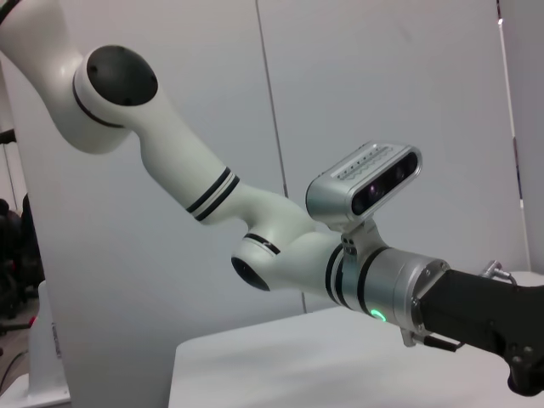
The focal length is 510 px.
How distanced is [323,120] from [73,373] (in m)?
0.60

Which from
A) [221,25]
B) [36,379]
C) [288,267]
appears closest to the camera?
[288,267]

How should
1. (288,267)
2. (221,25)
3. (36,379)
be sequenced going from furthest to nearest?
(36,379), (221,25), (288,267)

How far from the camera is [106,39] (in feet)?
2.70

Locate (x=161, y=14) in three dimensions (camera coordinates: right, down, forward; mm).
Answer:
(-185, -304, 824)

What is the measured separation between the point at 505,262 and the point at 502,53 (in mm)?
367

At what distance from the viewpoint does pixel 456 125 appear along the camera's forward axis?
896mm

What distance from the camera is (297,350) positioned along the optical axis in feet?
2.46

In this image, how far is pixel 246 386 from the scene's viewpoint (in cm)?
66.4

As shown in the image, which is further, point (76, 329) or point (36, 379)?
point (36, 379)

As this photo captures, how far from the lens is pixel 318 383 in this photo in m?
0.64

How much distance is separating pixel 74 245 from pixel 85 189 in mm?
95

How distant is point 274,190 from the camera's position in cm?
88.1

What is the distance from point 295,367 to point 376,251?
0.30 meters

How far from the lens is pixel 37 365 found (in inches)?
89.11

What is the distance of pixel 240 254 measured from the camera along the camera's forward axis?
54.9cm

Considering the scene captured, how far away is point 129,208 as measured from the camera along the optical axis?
85.2 centimetres

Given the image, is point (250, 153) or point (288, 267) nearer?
point (288, 267)

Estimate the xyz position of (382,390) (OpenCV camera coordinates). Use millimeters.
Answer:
(121, 214, 598)

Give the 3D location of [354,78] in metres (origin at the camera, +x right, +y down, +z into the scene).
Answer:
(0.130, -0.214, 0.870)

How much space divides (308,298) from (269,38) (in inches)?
17.59

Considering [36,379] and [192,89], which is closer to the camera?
[192,89]

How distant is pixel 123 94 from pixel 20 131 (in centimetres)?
42.3
